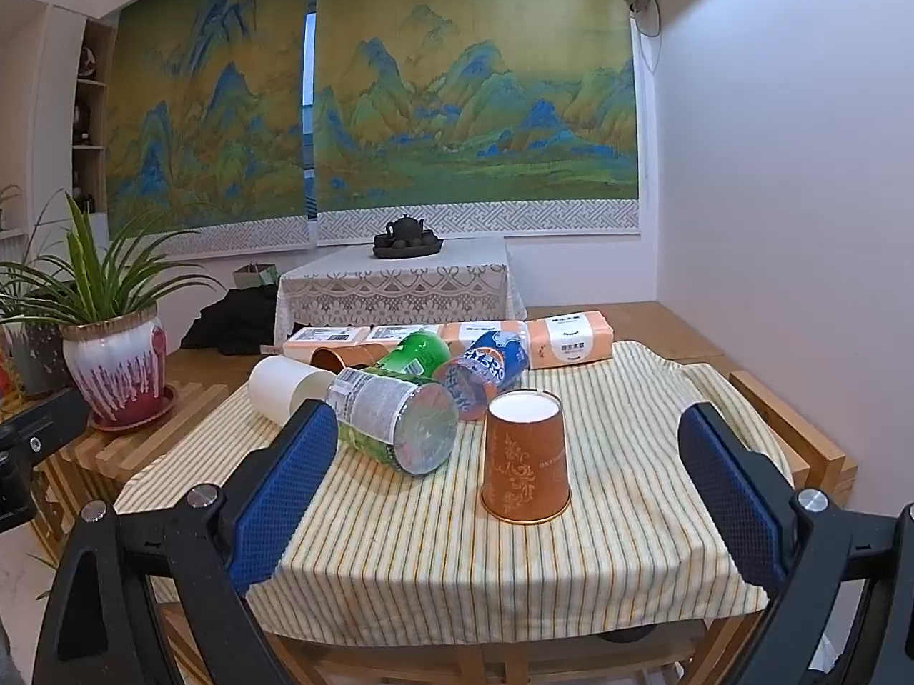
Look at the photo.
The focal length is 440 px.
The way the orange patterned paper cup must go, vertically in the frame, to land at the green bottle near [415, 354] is up.
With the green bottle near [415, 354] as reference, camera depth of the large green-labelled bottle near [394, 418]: closer.
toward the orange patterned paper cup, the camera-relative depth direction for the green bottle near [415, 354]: closer
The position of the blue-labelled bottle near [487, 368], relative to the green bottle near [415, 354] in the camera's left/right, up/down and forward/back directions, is 0.083 m to the right, 0.008 m down and 0.036 m back.
